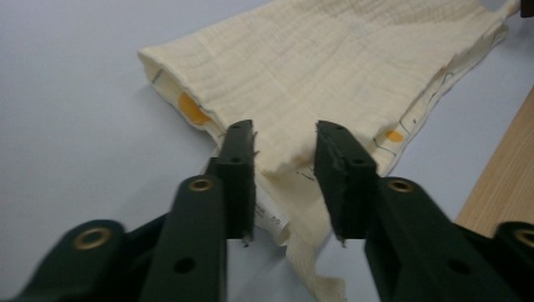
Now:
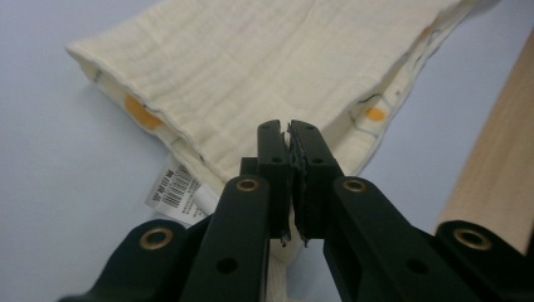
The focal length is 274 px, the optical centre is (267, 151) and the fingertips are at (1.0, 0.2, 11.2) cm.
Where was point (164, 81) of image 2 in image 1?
[216, 87]
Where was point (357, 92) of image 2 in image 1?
[380, 116]
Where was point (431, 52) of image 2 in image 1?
[444, 90]
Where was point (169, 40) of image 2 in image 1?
[222, 55]
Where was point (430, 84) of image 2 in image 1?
[443, 118]
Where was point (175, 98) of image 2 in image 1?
[224, 103]
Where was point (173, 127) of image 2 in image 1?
[222, 127]
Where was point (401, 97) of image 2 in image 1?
[417, 125]
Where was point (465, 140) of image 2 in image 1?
[473, 170]
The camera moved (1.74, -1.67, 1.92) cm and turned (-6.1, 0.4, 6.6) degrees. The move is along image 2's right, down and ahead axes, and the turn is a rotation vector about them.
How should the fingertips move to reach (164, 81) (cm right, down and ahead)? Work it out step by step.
In image 1: (216, 87)
Lens distortion: small
Without the rotation = (216, 87) rotated by (6.1, -0.4, -6.6) degrees = (203, 62)
Shift in x = 203 - 164 = 39 px
Pixels from centre = 203 - 267 = -64 px
Depth = (focal length * move right - pixels from centre * move ahead) / shift = (274 * 1.74 - (-64) * 1.92) / 39 = (476.76 - (-122.88)) / 39 = 599.64 / 39 = 15.4 cm
Right of the camera = (x - centre x) * depth / focal length = (164 - 267) * 15.4 / 274 = -5.8 cm
Down from the camera = (y - centre y) * depth / focal length = (81 - 151) * 15.4 / 274 = -3.9 cm
Offset = (right, down, depth) - fingertips = (-5.8, -3.9, 15.4) - (1.0, 0.2, 11.2) = (-6.8, -4.1, 4.2) cm
If I closed now, would that point be between the fingertips? no
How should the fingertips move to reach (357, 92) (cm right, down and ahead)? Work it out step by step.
In image 1: (380, 116)
Lens distortion: small
Without the rotation = (380, 116) rotated by (6.1, -0.4, -6.6) degrees = (374, 73)
Shift in y = 73 - 92 = -19 px
Pixels from centre = 73 - 151 = -78 px
Depth = (focal length * move down - pixels from centre * move ahead) / shift = (274 * (-1.67) - (-78) * 1.92) / (-19) = (-457.58 - (-149.76)) / (-19) = -307.82 / (-19) = 16.2 cm
Right of the camera = (x - centre x) * depth / focal length = (357 - 267) * 16.2 / 274 = 5.3 cm
Down from the camera = (y - centre y) * depth / focal length = (92 - 151) * 16.2 / 274 = -3.5 cm
Offset = (right, down, depth) - fingertips = (5.3, -3.5, 16.2) - (1.0, 0.2, 11.2) = (4.3, -3.7, 5.0) cm
If I closed now, would that point be between the fingertips? no
